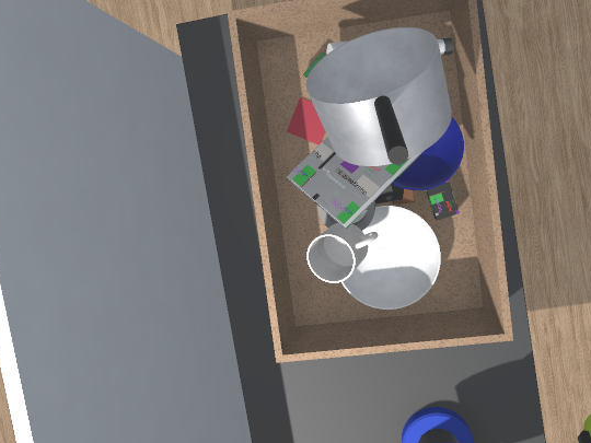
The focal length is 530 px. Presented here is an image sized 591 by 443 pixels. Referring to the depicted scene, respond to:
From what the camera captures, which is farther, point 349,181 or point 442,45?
point 442,45

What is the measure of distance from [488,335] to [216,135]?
24.95 inches

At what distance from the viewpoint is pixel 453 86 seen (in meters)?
1.00

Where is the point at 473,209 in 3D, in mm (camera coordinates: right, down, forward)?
(341, -23, 1012)

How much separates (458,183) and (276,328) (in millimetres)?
443

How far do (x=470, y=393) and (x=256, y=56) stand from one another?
787 mm

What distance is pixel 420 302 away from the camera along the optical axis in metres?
1.05

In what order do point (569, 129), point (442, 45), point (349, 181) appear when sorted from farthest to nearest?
point (569, 129), point (442, 45), point (349, 181)

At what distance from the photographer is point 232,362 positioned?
1388 millimetres

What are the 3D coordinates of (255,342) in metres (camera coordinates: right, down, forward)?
(-0.082, 0.250, 1.113)

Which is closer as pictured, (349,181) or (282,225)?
(349,181)

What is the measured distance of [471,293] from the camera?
104.0 centimetres

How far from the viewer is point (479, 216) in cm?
95.7

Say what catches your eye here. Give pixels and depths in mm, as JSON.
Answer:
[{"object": "tile", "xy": [306, 123], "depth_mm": 1046}, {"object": "mug", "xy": [336, 254], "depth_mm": 970}, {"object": "pot", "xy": [375, 76], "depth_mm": 888}, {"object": "bowl", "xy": [395, 260], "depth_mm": 1050}]

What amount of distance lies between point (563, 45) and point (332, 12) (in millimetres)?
1269

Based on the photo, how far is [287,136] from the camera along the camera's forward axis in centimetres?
105.7

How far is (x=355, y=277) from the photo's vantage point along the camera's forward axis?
1047 millimetres

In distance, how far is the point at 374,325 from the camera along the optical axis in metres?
1.02
